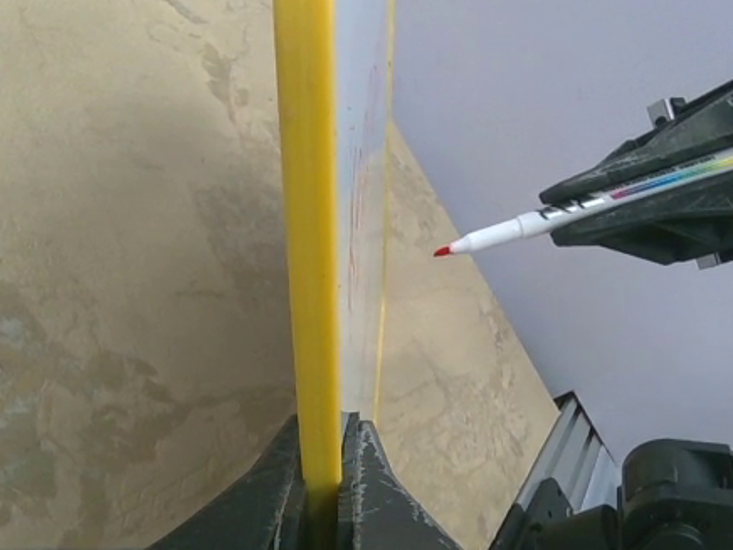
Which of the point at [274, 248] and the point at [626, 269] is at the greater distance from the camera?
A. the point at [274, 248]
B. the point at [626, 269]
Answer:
B.
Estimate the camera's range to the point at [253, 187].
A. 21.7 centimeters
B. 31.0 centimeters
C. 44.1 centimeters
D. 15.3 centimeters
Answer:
C.
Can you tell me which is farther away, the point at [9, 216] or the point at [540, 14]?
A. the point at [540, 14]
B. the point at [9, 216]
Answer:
A.
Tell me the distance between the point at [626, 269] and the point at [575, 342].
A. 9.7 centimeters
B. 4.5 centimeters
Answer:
A.
